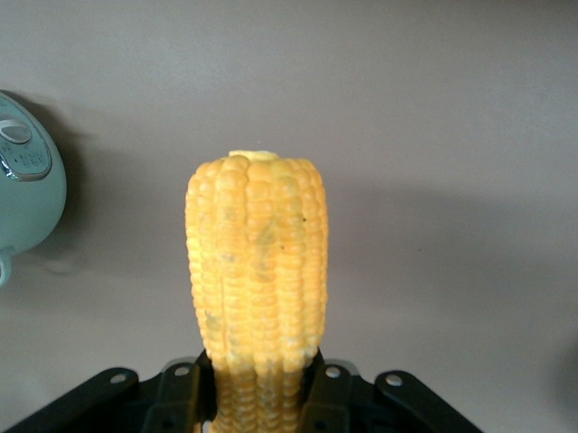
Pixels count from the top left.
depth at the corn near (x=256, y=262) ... 4.2 inches
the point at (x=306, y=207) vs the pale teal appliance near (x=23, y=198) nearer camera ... The point at (x=306, y=207)
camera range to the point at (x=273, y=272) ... 4.3 inches
